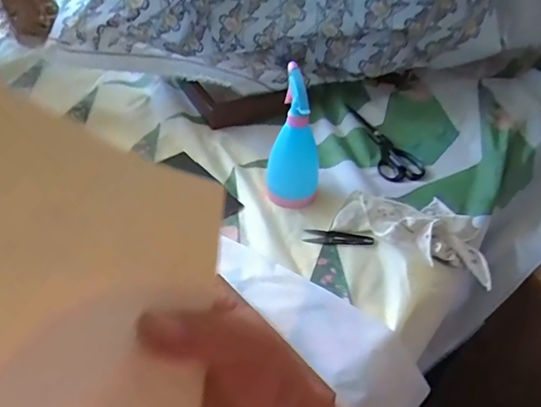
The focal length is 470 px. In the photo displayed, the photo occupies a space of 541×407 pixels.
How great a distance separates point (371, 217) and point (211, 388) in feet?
1.552

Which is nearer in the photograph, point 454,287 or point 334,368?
point 334,368

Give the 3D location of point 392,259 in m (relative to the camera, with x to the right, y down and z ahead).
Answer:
(0.166, 0.075, 0.634)

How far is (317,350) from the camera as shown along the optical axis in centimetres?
53.6

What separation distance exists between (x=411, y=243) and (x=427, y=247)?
0.023 m

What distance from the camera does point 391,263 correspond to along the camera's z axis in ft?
2.066

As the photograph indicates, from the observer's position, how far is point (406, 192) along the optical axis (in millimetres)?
792

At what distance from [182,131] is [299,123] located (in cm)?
25.6

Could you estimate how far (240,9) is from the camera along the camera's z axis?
907 mm

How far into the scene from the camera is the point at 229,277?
0.600m

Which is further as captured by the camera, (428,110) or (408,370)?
(428,110)

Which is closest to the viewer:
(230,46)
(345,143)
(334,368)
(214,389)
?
(214,389)

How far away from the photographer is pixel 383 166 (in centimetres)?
80.6

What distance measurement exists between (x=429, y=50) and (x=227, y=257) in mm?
643

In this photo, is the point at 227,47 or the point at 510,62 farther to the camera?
the point at 510,62

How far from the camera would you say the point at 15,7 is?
1.030 m

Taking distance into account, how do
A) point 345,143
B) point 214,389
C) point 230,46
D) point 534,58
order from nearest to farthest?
point 214,389 → point 345,143 → point 230,46 → point 534,58

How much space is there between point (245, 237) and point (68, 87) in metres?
0.554

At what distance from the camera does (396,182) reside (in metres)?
0.795

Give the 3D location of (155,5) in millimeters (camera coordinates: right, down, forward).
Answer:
(-219, -375, 885)

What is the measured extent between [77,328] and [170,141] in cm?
33.6

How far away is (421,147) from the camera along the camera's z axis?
88.6cm

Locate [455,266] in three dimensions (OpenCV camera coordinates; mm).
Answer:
(260, 88, 655)
